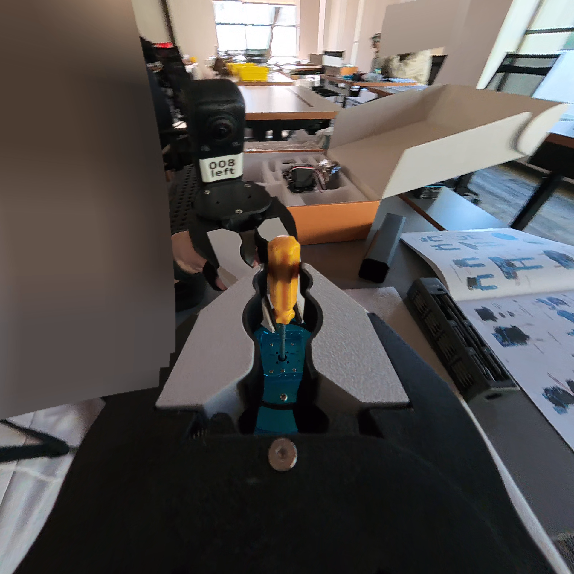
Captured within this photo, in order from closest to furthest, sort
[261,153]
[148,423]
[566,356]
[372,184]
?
[148,423] < [566,356] < [372,184] < [261,153]

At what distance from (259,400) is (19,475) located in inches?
7.89

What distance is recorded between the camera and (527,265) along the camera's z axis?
1.350ft

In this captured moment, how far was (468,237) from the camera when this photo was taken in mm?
512

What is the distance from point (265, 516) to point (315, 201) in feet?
1.704

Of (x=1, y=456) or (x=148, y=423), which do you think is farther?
(x=1, y=456)

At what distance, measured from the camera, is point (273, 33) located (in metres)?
2.952

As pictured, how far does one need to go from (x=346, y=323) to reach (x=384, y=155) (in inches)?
24.56

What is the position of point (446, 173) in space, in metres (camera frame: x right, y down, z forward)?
(0.296, -0.211, 0.447)

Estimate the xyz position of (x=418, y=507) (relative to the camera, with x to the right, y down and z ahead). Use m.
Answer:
(0.024, 0.039, 0.043)

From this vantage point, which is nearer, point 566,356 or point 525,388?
point 525,388

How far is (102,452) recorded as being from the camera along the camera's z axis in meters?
0.054

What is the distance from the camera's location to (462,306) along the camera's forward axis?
0.374 m

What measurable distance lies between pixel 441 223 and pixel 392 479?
650mm

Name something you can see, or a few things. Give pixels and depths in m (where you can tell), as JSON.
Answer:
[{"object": "dark rectangular block", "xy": [383, 248], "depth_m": 0.412}, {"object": "screwdriver", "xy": [283, 279], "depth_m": 0.139}, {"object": "open cardboard box", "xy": [341, 198]}]

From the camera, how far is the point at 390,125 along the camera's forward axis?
0.665 m

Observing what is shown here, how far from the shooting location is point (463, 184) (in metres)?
1.738

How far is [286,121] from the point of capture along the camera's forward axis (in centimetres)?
128.6
